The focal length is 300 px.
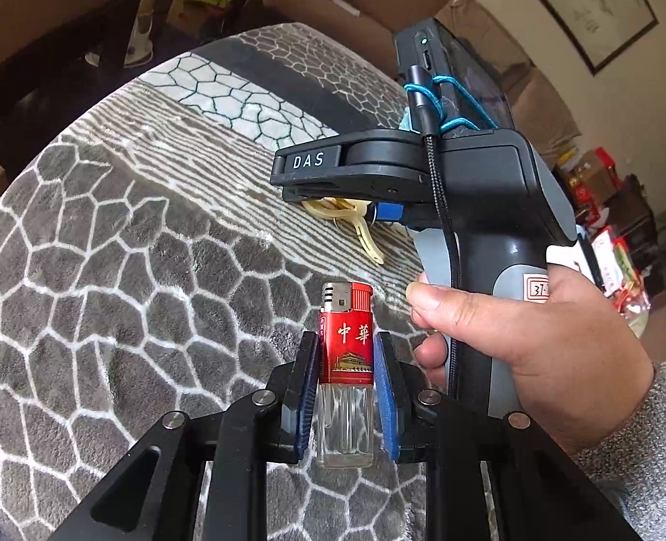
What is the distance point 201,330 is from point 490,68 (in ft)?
5.605

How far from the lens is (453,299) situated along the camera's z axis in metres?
0.099

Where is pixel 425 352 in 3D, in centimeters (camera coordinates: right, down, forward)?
(3.9, 3.5, 11.9)

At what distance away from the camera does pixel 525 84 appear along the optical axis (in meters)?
1.195

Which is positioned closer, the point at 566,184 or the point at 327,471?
the point at 327,471

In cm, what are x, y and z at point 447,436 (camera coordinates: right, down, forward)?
(2.8, 4.1, 6.1)

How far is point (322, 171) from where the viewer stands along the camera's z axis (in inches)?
4.63

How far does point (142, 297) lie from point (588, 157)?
2679mm

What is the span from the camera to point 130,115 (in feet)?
0.531

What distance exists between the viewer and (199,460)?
0.209 ft

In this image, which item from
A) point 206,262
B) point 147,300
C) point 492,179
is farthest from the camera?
point 206,262

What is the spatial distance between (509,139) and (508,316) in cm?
5.6

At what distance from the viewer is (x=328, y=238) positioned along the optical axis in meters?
0.220

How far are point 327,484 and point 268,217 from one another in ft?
0.557

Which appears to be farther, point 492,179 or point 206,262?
point 206,262

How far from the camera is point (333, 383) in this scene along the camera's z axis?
0.366 feet

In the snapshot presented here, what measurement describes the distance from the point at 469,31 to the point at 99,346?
171.3cm

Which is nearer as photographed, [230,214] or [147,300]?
[147,300]

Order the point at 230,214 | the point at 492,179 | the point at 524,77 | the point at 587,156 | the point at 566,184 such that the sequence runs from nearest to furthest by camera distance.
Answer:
1. the point at 492,179
2. the point at 230,214
3. the point at 524,77
4. the point at 566,184
5. the point at 587,156

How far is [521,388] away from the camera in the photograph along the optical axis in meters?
0.082

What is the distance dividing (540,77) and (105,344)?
2.035m

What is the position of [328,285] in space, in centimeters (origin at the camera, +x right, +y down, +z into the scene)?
(-0.2, 0.7, 12.7)

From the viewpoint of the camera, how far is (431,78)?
9.4 cm
